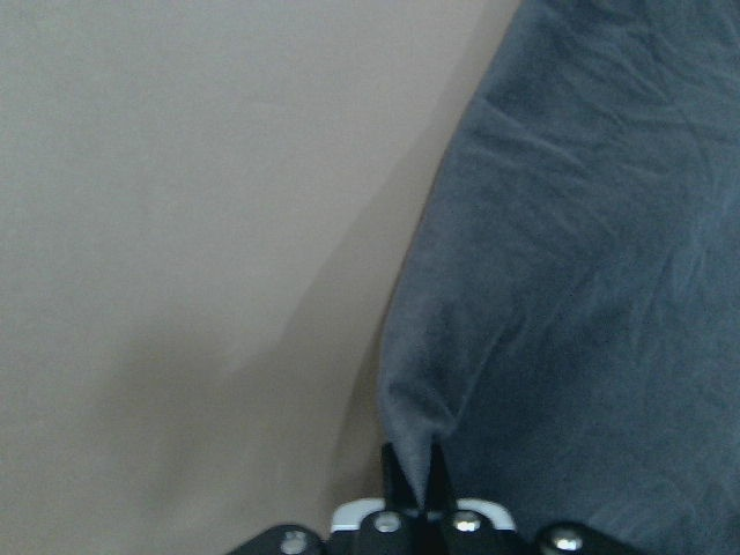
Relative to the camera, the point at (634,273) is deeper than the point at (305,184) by 54 mm.
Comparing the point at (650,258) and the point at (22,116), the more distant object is the point at (650,258).
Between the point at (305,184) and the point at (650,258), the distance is 142 mm.
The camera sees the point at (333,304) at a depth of 157 mm.
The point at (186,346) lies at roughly 138 mm from the camera.
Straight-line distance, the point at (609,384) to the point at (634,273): 44 mm.
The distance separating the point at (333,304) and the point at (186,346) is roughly 42 mm.
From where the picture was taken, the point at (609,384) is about 204 mm away.
